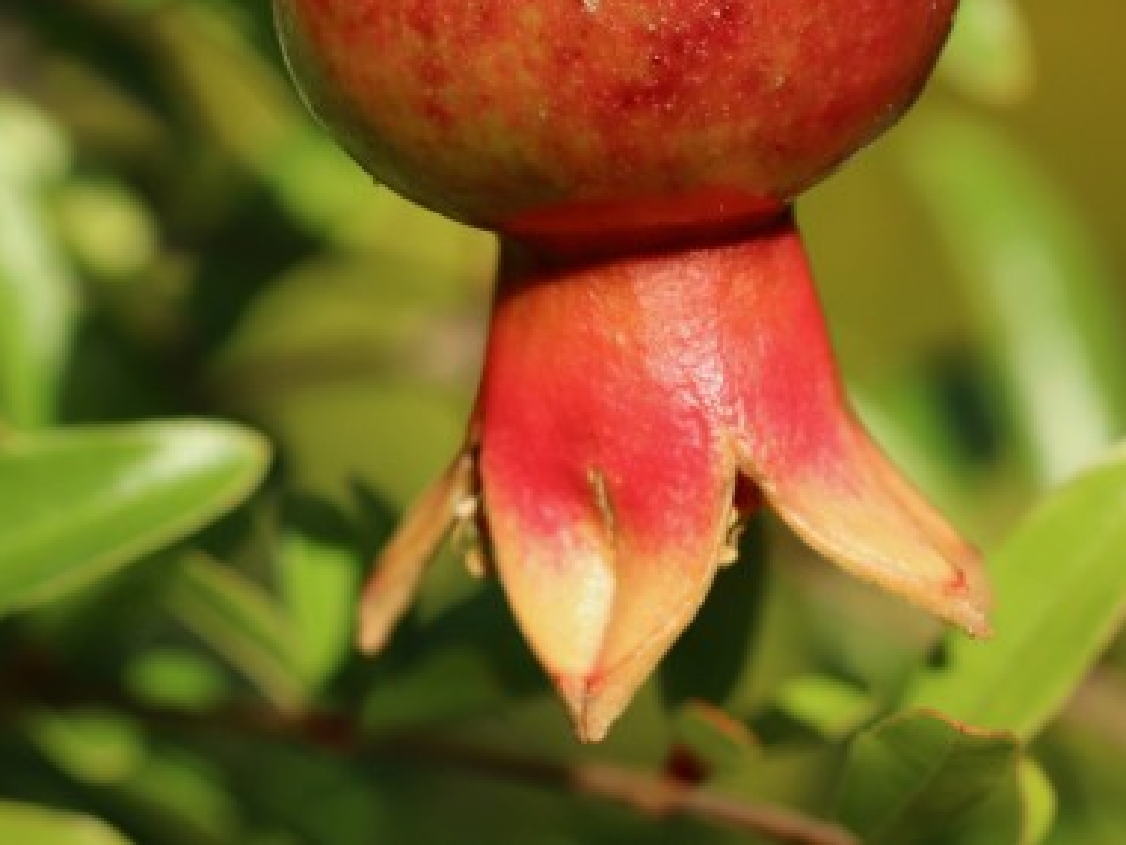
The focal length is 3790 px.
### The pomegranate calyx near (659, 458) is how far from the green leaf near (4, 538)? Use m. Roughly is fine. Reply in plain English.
The distance separating the green leaf near (4, 538) and the pomegranate calyx near (659, 458) is roughly 0.05 m.

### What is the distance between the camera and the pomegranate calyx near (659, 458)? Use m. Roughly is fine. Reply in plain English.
Seen from the camera, the pomegranate calyx near (659, 458) lies at a depth of 0.21 m.

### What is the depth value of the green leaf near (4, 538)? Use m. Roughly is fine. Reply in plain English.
Seen from the camera, the green leaf near (4, 538) lies at a depth of 0.24 m.

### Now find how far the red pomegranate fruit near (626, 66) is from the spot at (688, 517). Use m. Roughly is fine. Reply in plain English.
A string stretched from the spot at (688, 517) to the red pomegranate fruit near (626, 66) would measure 0.03 m.

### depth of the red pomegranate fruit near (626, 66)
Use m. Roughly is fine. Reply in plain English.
The red pomegranate fruit near (626, 66) is at a depth of 0.20 m.

